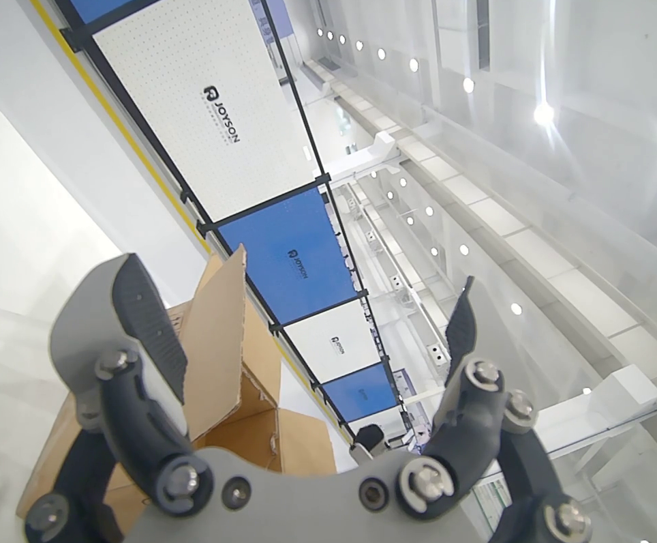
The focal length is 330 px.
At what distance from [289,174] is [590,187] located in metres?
4.077

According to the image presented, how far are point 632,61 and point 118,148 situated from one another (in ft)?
14.859

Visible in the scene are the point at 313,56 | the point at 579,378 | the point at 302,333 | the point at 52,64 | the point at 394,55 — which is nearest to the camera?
the point at 52,64

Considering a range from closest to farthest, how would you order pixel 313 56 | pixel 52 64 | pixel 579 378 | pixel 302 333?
1. pixel 52 64
2. pixel 302 333
3. pixel 579 378
4. pixel 313 56

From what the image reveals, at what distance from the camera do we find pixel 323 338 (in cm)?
421.3

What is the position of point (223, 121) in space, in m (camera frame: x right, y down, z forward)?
(-0.760, -1.100, 2.284)

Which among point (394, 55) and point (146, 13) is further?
point (394, 55)

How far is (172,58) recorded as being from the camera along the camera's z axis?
1947 millimetres

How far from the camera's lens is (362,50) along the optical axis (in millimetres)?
6867

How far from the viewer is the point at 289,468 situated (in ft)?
1.814

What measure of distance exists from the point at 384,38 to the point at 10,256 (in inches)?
291.85

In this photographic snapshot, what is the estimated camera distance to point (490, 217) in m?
6.019

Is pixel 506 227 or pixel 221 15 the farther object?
pixel 506 227

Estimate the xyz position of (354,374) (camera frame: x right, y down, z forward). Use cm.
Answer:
(37.4, 145.8, 468.9)

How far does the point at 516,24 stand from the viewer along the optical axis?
384.2 centimetres

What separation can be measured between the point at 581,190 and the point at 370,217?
414.3cm

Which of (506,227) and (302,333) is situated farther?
(506,227)

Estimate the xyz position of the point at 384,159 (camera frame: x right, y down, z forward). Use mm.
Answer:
(1232, -2445, 7179)

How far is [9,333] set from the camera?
1.072ft

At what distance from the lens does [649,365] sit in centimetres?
440.0

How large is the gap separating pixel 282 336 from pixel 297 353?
0.330 meters

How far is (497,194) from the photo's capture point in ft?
19.589

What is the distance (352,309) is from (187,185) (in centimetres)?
233.8
